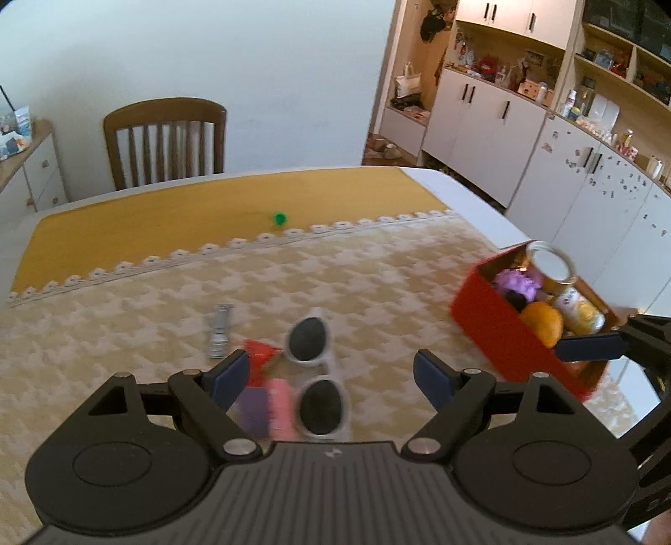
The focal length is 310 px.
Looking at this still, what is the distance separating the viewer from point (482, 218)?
20.34 inches

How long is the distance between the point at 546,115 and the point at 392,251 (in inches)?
76.26

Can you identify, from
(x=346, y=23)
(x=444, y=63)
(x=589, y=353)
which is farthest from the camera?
(x=444, y=63)

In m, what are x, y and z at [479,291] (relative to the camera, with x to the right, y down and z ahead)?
(0.144, 0.011, 0.284)

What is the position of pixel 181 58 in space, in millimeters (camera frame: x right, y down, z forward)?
(-485, -714, 739)

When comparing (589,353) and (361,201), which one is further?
(361,201)

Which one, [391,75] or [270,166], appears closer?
[270,166]

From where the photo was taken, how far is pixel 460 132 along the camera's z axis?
209.8 centimetres

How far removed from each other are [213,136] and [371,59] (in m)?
0.72

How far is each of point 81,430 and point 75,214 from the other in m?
0.47

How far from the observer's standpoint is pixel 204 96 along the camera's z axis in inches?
34.45

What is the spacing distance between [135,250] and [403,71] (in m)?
3.10

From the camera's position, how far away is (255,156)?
1137 millimetres

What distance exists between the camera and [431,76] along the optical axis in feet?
7.89

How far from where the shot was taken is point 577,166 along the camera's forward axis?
1.37 metres

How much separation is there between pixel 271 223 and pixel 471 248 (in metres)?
0.29

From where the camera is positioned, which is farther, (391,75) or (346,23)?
(391,75)

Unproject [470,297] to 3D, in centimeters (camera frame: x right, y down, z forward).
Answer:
(13.9, 1.8, 29.4)

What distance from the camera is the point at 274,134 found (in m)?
1.11

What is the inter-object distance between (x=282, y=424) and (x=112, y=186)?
1.13 meters

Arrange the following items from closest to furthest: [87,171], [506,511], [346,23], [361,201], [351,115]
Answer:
[506,511] < [361,201] < [87,171] < [346,23] < [351,115]

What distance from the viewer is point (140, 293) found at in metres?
0.28

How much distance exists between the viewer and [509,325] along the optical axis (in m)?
0.26
